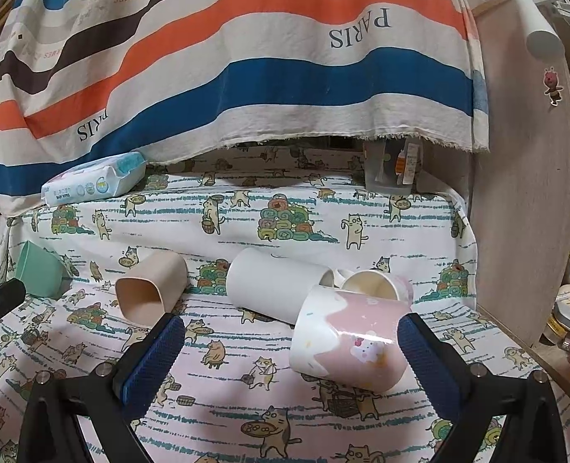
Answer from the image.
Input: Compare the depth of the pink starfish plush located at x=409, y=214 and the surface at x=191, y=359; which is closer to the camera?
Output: The camera can't see the pink starfish plush from here.
Input: how far the surface at x=477, y=206 from the surface at x=451, y=57
Output: 236 mm.
Input: What distance is there between the smaller pink cup located at x=379, y=286 and the surface at x=287, y=87?
Output: 271 mm.
Input: What's the 3D distance the surface at x=182, y=105 to the pink-and-white cup located at x=348, y=342?
Output: 388 mm.
Input: Find a white cup. Give the pixel, then the depth in millimeters.
Output: x=275, y=288, 280 mm
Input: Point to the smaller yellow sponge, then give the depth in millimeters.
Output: I don't see any smaller yellow sponge in this image.
Input: How far is the surface at x=281, y=353 from where the picture was taken?
Output: 249 mm.
